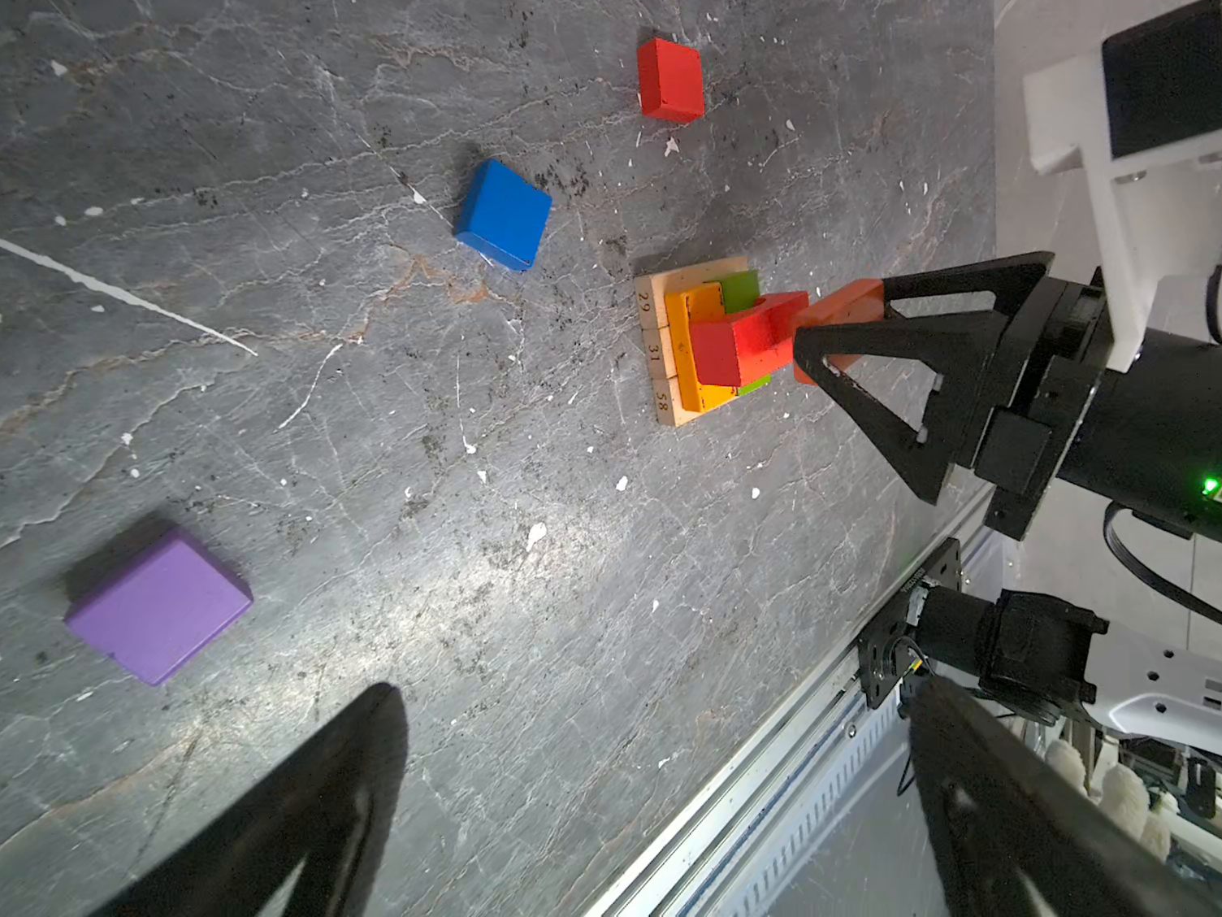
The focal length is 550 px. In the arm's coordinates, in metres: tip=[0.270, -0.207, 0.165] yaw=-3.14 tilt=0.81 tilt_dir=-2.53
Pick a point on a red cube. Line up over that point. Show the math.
Red cube: at (670, 65)
Where the gripper would land: (393, 533)
Offset right in the image ≈ 0.122 m
Offset up in the image ≈ 0.198 m
Image right, in the arm's axes = (cos(yaw), sin(yaw)) = (cos(-3.14), sin(-3.14)) = (-1.000, -0.002)
Image up, in the arm's axes = (-sin(yaw), cos(yaw)) = (0.002, -1.000)
Move = offset right × image right + offset up × image up = 0.122 × (-1.000, -0.002) + 0.198 × (0.002, -1.000) = (-0.122, -0.198) m
Target = tip + move = (0.270, -0.207) + (-0.122, -0.198) = (0.148, -0.405) m
Length of the move = √((-0.122)² + (-0.198)²) = 0.233 m
Already lined up (within 0.02 m)? 0.233 ≥ 0.02, so no
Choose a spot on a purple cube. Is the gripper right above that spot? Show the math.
Purple cube: at (171, 600)
Where the gripper would land: (393, 533)
Offset right in the image ≈ -0.063 m
Offset up in the image ≈ -0.005 m
Image right, in the arm's axes = (cos(yaw), sin(yaw)) = (cos(-3.14), sin(-3.14)) = (-1.000, -0.002)
Image up, in the arm's axes = (-sin(yaw), cos(yaw)) = (0.002, -1.000)
Move = offset right × image right + offset up × image up = -0.063 × (-1.000, -0.002) + (-0.005) × (0.002, -1.000) = (0.063, 0.005) m
Target = tip + move = (0.270, -0.207) + (0.063, 0.005) = (0.333, -0.202) m
Length of the move = √(0.063² + 0.005²) = 0.063 m
Lined up (within 0.02 m)? 0.063 ≥ 0.02, so no
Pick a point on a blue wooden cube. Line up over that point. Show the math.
Blue wooden cube: at (502, 220)
Where the gripper would land: (393, 533)
Offset right in the image ≈ 0.037 m
Offset up in the image ≈ 0.114 m
Image right, in the arm's axes = (cos(yaw), sin(yaw)) = (cos(-3.14), sin(-3.14)) = (-1.000, -0.002)
Image up, in the arm's axes = (-sin(yaw), cos(yaw)) = (0.002, -1.000)
Move = offset right × image right + offset up × image up = 0.037 × (-1.000, -0.002) + 0.114 × (0.002, -1.000) = (-0.037, -0.114) m
Target = tip + move = (0.270, -0.207) + (-0.037, -0.114) = (0.233, -0.321) m
Length of the move = √((-0.037)² + (-0.114)²) = 0.120 m
Already lined up (within 0.02 m)? 0.120 ≥ 0.02, so no
